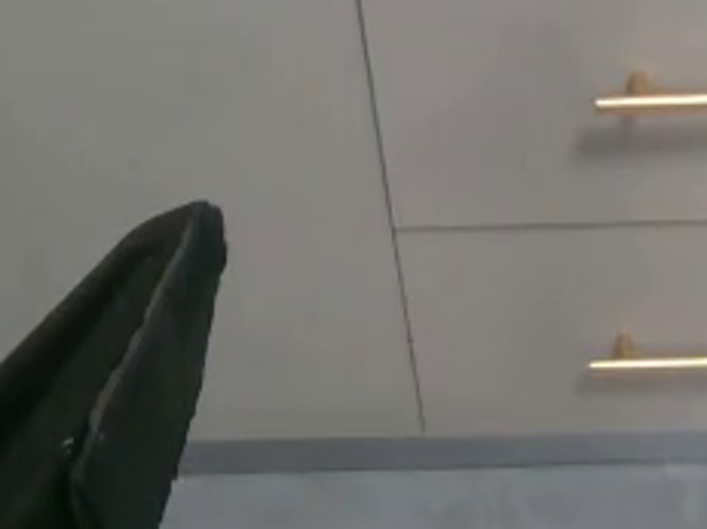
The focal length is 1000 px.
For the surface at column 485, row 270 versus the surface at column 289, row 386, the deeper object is the surface at column 289, row 386.
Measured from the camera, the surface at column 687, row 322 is 27 inches away.
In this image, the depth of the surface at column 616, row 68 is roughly 22 inches.
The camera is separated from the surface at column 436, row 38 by 22 inches.
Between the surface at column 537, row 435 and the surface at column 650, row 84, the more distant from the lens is the surface at column 537, row 435.
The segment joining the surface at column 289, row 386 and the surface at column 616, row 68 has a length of 14 inches.
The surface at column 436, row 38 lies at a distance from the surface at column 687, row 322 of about 11 inches.
